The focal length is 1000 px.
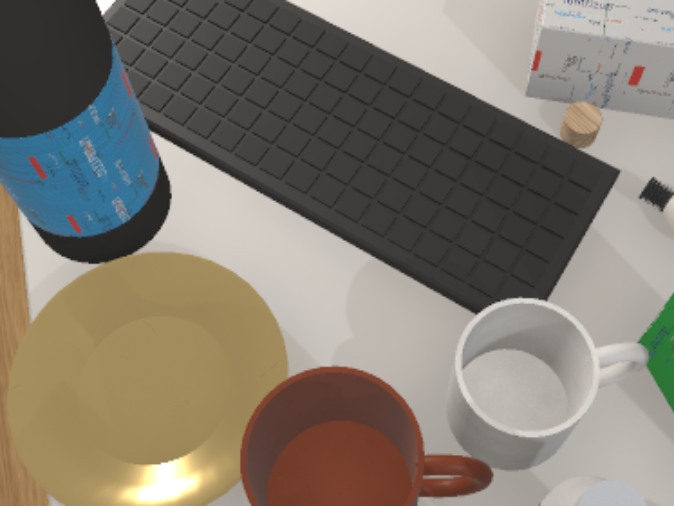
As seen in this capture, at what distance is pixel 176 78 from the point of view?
0.663 m

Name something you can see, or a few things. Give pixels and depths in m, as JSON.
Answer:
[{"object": "box", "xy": [638, 33], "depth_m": 0.590}, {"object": "keyboard", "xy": [353, 134], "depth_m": 0.641}]

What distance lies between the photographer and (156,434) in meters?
0.581

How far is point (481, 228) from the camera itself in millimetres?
614

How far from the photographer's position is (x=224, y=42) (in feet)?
2.207

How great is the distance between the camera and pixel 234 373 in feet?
1.945

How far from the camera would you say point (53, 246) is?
2.043 ft

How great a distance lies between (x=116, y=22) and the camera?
68.3 centimetres

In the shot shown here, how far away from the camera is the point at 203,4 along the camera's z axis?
68.6 centimetres

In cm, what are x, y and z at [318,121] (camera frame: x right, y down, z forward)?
(-1.2, -8.5, 64.5)

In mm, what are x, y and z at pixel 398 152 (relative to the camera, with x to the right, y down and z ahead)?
(39, -65, 637)
